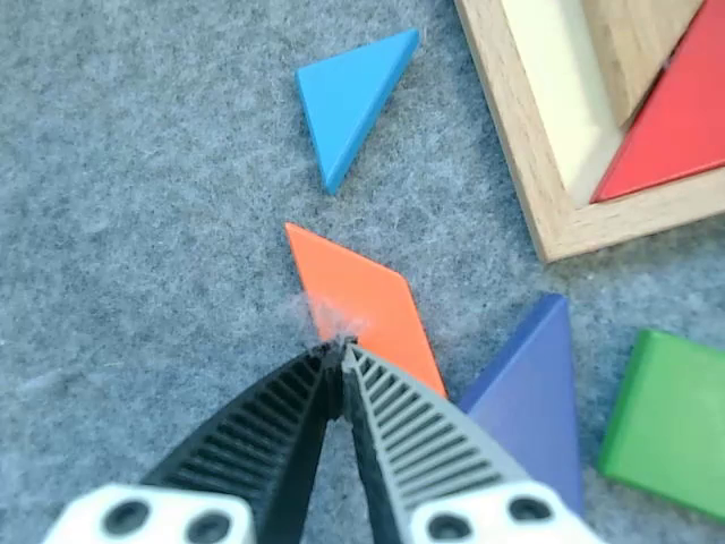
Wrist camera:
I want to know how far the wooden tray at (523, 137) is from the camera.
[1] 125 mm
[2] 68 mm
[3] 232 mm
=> [1]
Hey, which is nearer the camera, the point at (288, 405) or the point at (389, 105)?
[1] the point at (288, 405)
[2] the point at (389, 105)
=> [1]
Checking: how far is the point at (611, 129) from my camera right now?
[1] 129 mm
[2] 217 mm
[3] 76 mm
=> [1]
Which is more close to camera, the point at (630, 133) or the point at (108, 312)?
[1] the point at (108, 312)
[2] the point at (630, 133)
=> [2]
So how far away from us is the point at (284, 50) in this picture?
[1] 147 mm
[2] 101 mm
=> [1]
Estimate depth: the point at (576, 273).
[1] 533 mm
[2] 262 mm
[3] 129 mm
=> [3]
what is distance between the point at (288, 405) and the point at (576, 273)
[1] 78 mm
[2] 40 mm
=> [1]
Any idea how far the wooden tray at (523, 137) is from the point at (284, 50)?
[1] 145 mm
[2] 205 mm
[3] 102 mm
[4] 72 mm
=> [4]
